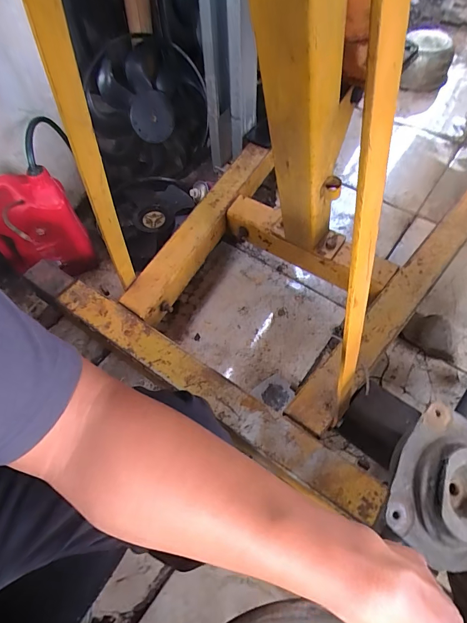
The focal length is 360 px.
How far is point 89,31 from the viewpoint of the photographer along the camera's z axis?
2.899 ft

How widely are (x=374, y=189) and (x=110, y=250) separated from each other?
1.520 ft

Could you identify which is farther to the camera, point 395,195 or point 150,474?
point 395,195

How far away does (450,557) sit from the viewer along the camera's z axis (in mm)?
326

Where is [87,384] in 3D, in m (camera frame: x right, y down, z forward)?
(-0.098, 0.049, 0.243)

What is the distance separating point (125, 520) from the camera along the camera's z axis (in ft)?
0.750

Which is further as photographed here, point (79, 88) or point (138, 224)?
point (138, 224)

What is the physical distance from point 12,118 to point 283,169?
63.1 centimetres

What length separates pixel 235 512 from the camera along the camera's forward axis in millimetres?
224

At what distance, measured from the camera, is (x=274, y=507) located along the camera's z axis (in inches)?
8.82

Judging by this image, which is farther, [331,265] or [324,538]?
[331,265]

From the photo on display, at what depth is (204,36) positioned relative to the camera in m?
0.878

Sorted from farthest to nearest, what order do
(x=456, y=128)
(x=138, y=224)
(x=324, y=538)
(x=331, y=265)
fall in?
(x=456, y=128)
(x=138, y=224)
(x=331, y=265)
(x=324, y=538)

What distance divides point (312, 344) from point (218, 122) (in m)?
0.636

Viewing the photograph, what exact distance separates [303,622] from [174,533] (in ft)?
0.550

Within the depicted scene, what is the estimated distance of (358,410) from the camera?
0.602 m

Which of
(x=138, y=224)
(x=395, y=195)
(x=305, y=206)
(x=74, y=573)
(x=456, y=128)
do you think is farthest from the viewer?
(x=456, y=128)

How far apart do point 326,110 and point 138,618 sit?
0.813 meters

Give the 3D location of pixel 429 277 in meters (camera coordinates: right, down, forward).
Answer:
(0.398, -0.068, 0.737)

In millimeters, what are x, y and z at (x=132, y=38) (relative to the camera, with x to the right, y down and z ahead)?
(-242, -655, 870)

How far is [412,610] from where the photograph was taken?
21.2cm

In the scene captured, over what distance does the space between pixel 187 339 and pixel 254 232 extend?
0.961 ft

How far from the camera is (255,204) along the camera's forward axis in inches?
33.14
